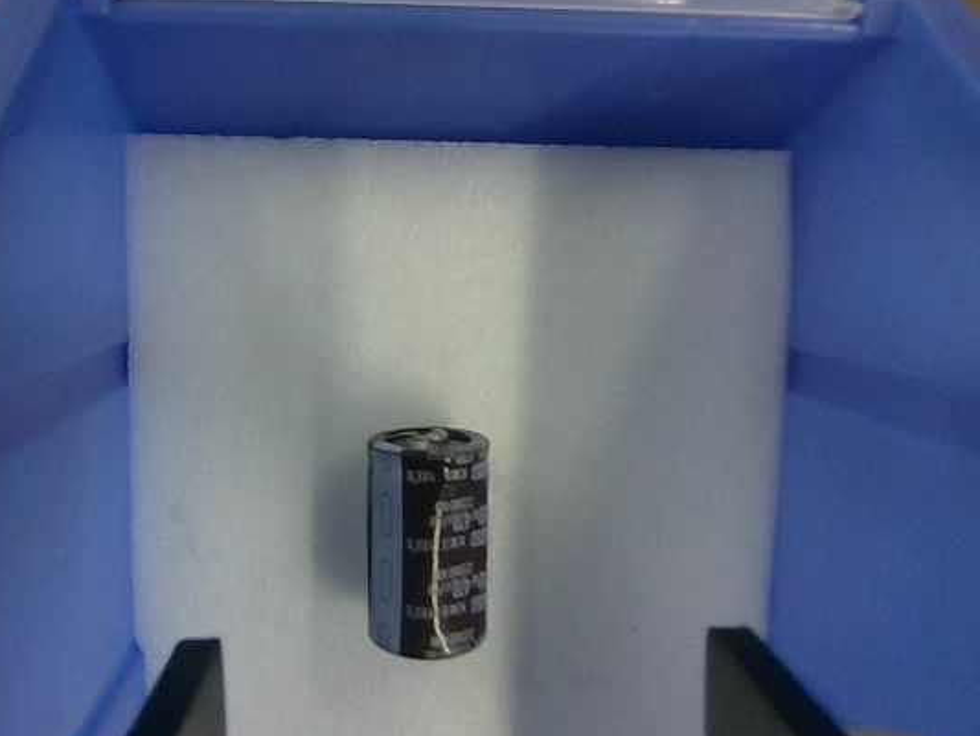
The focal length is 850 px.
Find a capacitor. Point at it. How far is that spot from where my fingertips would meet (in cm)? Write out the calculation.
Where the fingertips would meet: pixel (460, 656), depth ≈ 16.0 cm
Capacitor: pixel (425, 471), depth ≈ 19.8 cm
Ahead = object depth - fingertip depth = 19.8 - 16.0 = 3.8 cm
Right of the fingertips ≈ -0.5 cm
Down from the fingertips ≈ -2.9 cm
Straight-line distance = sqrt(ahead^2 + right^2 + down^2) = sqrt(3.8^2 + (-0.5)^2 + (-2.9)^2) = 4.8 cm
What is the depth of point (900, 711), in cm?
18.8
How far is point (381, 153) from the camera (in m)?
0.218
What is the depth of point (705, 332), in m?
0.225
